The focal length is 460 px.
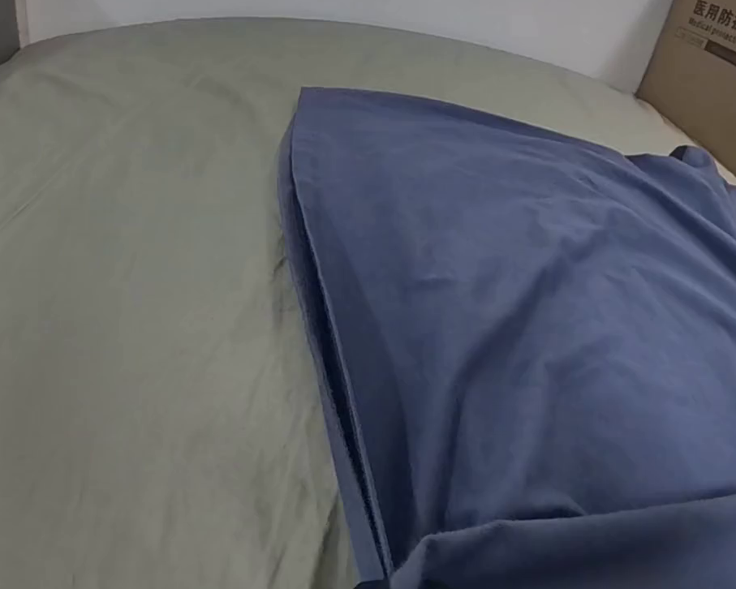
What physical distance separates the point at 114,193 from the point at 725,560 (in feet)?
1.26

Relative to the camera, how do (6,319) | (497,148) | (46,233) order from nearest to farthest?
(6,319), (46,233), (497,148)

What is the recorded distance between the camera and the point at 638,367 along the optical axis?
0.20 meters

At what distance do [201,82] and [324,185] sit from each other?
0.30 meters

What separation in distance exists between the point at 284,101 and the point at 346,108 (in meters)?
0.08

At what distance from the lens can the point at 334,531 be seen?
137mm

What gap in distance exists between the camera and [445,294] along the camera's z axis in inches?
8.64

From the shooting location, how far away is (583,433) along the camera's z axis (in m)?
0.17

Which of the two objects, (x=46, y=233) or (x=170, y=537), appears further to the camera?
(x=46, y=233)

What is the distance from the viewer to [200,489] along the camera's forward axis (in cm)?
14.3

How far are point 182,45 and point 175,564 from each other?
74.4 cm

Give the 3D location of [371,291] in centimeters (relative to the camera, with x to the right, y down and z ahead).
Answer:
(0.1, -0.1, 21.9)

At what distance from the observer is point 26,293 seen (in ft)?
0.67

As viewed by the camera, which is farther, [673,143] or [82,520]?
[673,143]

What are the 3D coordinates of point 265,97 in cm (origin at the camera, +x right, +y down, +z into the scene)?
(-10.2, -20.0, 43.7)

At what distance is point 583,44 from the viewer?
3.135ft

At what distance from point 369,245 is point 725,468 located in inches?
8.25

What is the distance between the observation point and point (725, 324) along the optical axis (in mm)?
234

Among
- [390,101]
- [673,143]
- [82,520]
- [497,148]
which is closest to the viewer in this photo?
[82,520]

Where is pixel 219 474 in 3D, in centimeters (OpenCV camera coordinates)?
(-5.3, 6.1, 14.8)

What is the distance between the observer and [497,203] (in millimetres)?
288

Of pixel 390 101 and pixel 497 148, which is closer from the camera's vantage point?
pixel 497 148

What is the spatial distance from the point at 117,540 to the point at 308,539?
0.07 meters
